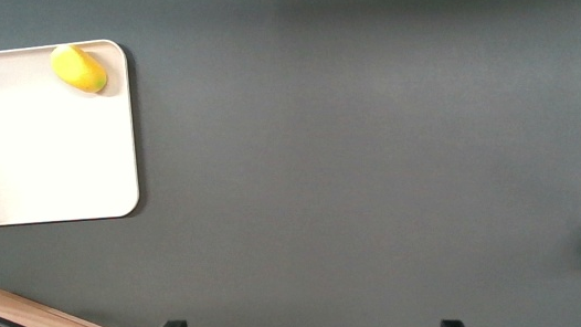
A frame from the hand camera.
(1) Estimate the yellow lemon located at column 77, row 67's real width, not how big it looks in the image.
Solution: 5.0cm
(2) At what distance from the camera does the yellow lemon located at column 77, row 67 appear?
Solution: 59.8cm
